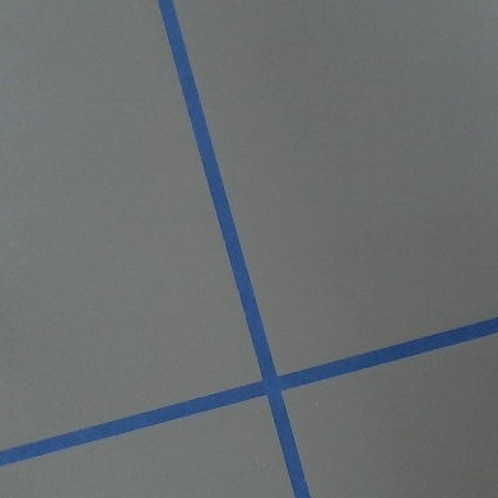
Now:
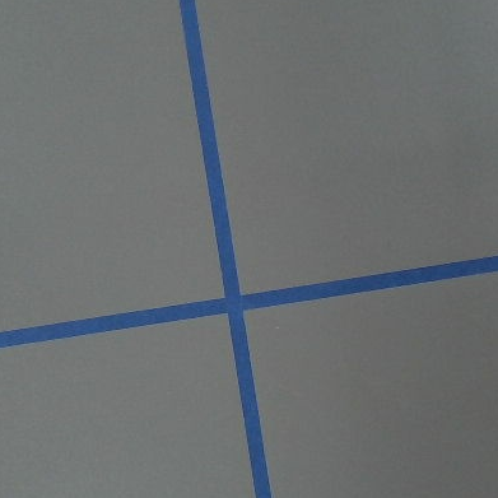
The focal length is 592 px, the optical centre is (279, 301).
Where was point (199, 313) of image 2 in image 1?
[240, 398]
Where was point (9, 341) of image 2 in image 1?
[65, 444]
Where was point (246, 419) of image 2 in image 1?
[296, 497]
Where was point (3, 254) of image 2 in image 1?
[51, 362]
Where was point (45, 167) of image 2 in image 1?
[82, 276]
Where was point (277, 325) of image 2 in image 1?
[315, 401]
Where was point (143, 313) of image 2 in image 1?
[187, 404]
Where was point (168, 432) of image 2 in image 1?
out of view
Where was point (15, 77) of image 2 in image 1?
[47, 196]
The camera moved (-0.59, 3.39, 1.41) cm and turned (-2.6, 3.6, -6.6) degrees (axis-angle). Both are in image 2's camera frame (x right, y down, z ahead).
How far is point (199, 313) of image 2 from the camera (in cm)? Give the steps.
Same point in image 1: (240, 398)
Lens distortion: small
Corrected for the turn = (240, 398) rotated by (2.6, -3.6, 6.6) degrees = (193, 364)
Parallax in y = 364 - 313 = 51 px
Pixels from centre = 364 - 301 = 63 px
Depth = (focal length * move down - pixels from centre * move ahead) / parallax = (592 * 3.39 - 63 * 1.41) / 51 = (2006.88 - 88.83) / 51 = 1918.05 / 51 = 37.6 cm
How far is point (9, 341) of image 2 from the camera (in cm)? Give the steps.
Same point in image 1: (65, 444)
Lens distortion: small
Corrected for the turn = (65, 444) rotated by (2.6, -3.6, 6.6) degrees = (10, 391)
Parallax in y = 391 - 341 = 50 px
Pixels from centre = 391 - 301 = 90 px
Depth = (focal length * move down - pixels from centre * move ahead) / parallax = (592 * 3.39 - 90 * 1.41) / 50 = (2006.88 - 126.9) / 50 = 1879.98 / 50 = 37.6 cm
